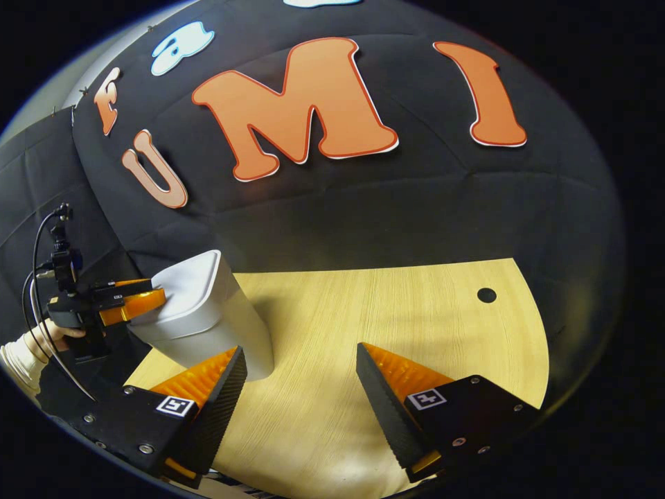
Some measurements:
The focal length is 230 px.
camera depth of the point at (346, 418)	304 millimeters
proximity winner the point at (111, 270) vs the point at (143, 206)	the point at (143, 206)
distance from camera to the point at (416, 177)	454 millimeters
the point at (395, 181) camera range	469 millimeters
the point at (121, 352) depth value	637 millimeters
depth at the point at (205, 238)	666 millimeters
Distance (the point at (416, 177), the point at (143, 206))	904 millimeters
